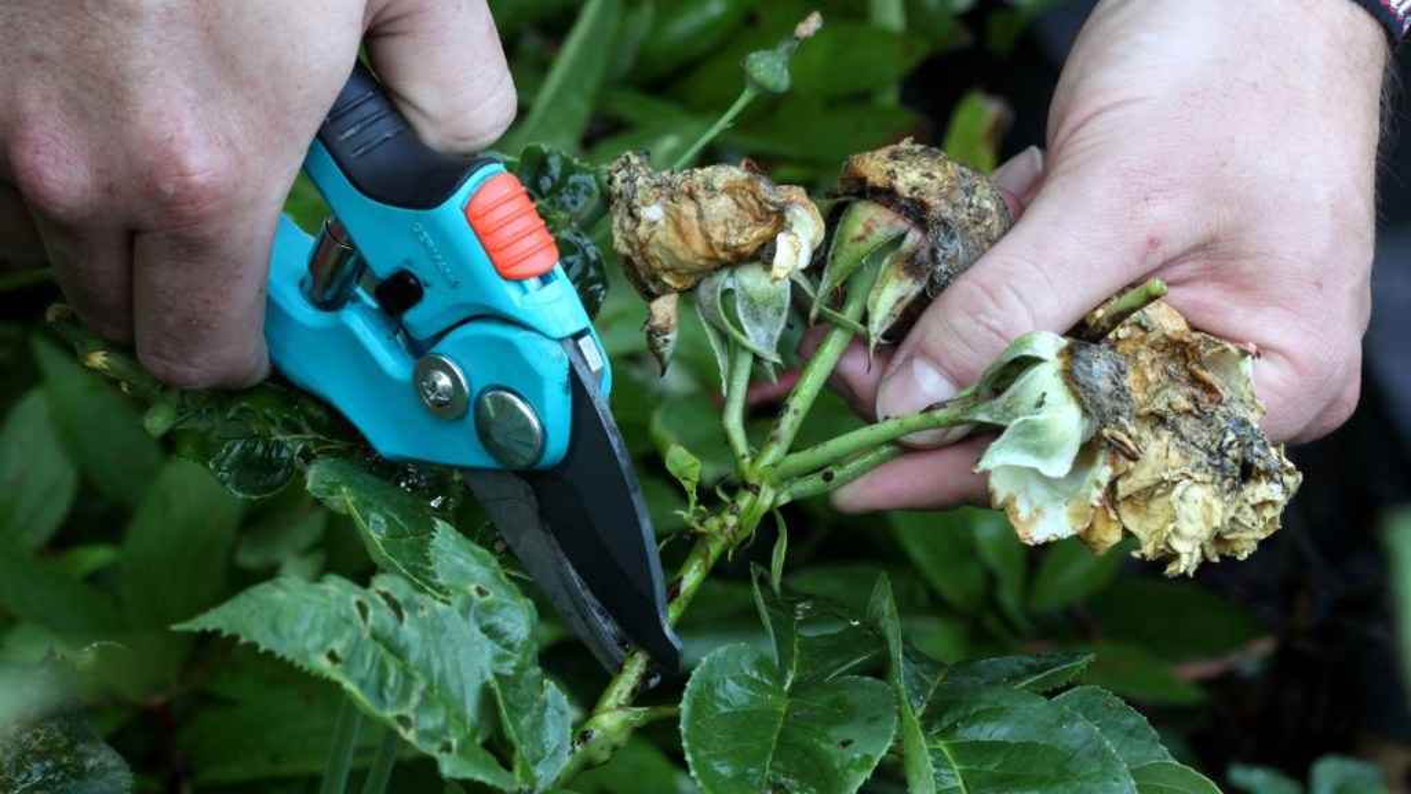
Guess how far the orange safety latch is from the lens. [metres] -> 0.509m
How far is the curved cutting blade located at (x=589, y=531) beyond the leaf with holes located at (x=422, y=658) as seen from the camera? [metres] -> 0.083m
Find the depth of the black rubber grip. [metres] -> 0.532m
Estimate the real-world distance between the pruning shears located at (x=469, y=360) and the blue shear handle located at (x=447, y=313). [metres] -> 0.013m
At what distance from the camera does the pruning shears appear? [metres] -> 0.527m
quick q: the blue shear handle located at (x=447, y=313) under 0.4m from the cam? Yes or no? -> No
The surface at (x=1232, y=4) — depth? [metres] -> 0.644m
